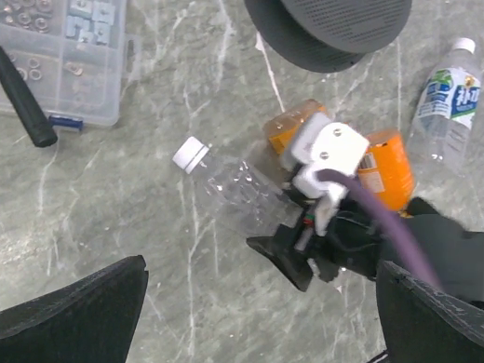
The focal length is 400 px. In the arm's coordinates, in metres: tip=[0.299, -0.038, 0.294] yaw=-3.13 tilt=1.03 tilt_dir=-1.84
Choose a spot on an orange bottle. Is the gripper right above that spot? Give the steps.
Orange bottle: pixel (280, 127)
Going straight down, the gripper lands at: (149, 257)
Gap right in the image ~ 0.123 m
Gap up in the image ~ 0.138 m
Image right, in the arm's axes = (cos(yaw), sin(yaw)) = (cos(-3.13), sin(-3.13)) = (-1.000, -0.012)
Image up, in the arm's axes = (-sin(yaw), cos(yaw)) = (0.012, -1.000)
Move = gap right * image right + gap up * image up = 0.123 * (-1.000, -0.012) + 0.138 * (0.012, -1.000) = (-0.121, -0.139) m
Goal = tip + move = (0.299, -0.038) + (-0.121, -0.139) = (0.178, -0.177) m
Length of the move = sqrt((-0.121)**2 + (-0.139)**2) = 0.184 m
Lined up (within 0.02 m)? 0.184 >= 0.02, so no
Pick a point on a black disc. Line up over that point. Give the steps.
Black disc: pixel (354, 22)
Going straight down, the gripper lands at: (149, 257)
Gap right in the image ~ 0.198 m
Gap up in the image ~ 0.262 m
Image right, in the arm's axes = (cos(yaw), sin(yaw)) = (cos(-3.13), sin(-3.13)) = (-1.000, -0.012)
Image up, in the arm's axes = (-sin(yaw), cos(yaw)) = (0.012, -1.000)
Move = gap right * image right + gap up * image up = 0.198 * (-1.000, -0.012) + 0.262 * (0.012, -1.000) = (-0.195, -0.264) m
Goal = tip + move = (0.299, -0.038) + (-0.195, -0.264) = (0.104, -0.302) m
Length of the move = sqrt((-0.195)**2 + (-0.264)**2) = 0.328 m
Lined up to begin with (within 0.02 m)? 0.328 >= 0.02, so no
